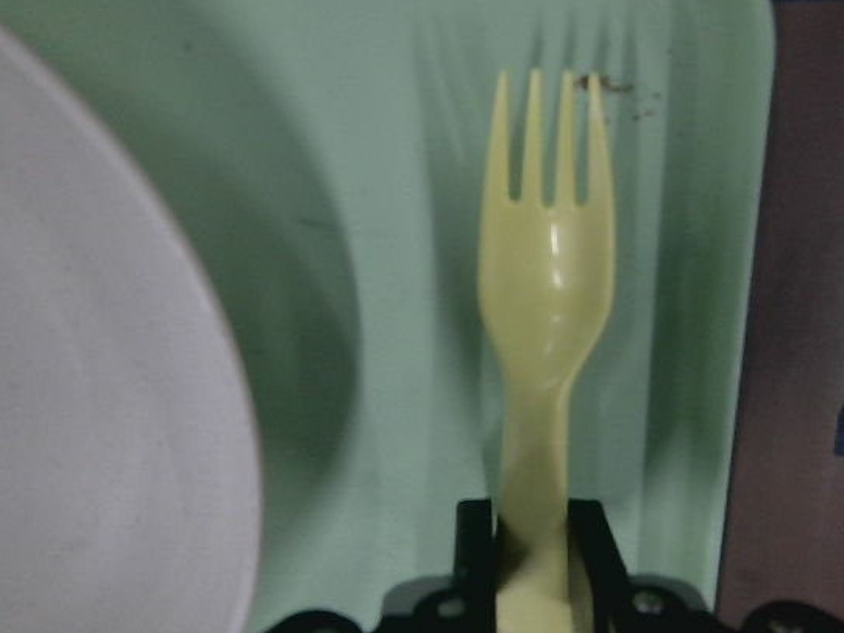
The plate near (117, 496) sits 9.1 centimeters from the gripper's fingertips.
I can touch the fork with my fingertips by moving 0.1 centimeters right, 6.7 centimeters up and 2.0 centimeters back.
